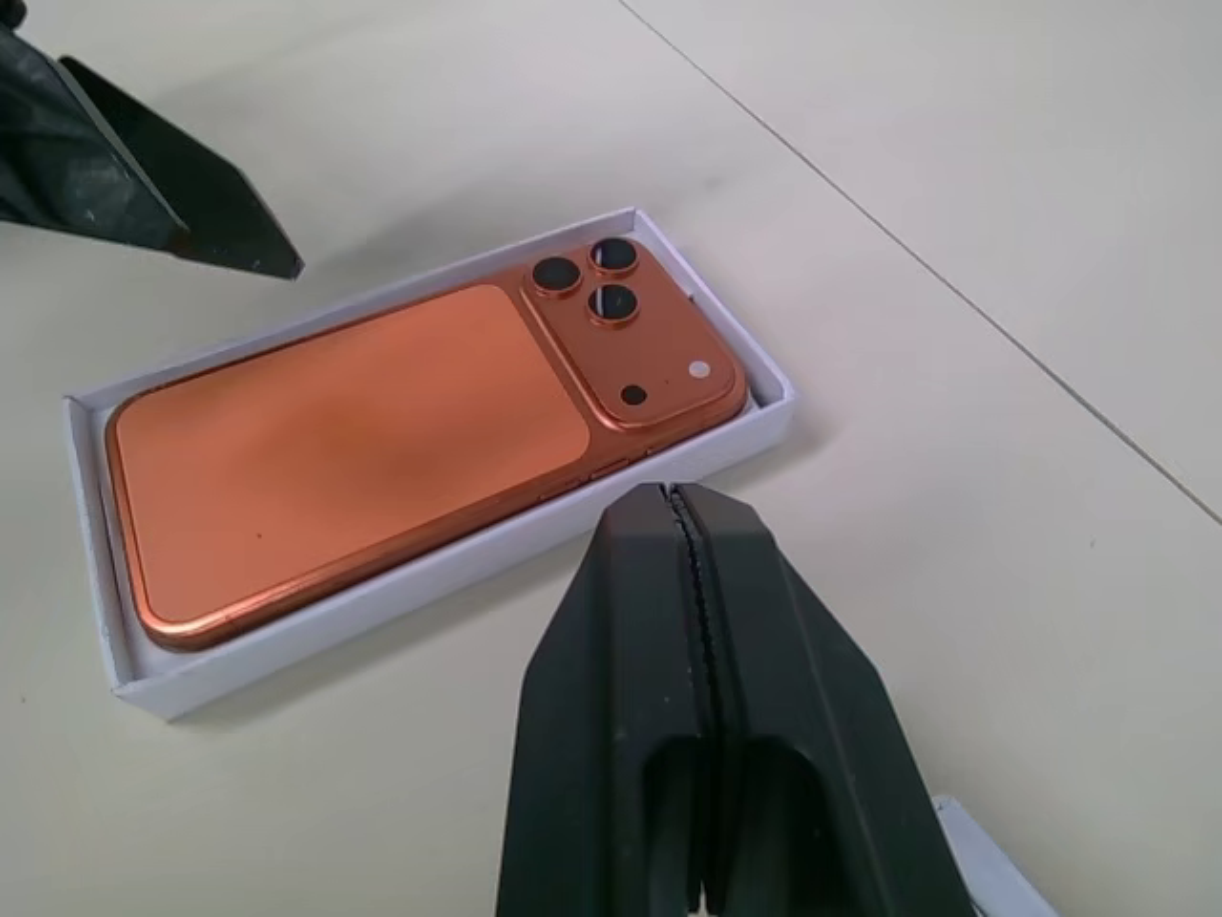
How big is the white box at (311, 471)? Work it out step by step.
Physical size ≈ 17.7 cm
Opposite edges: (90, 570), (711, 294)
Size in pixels = √((711 − 90)² + (570 − 294)²) = 680 px
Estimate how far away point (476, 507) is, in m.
0.18
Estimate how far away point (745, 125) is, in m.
0.31
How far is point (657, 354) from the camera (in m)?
0.21
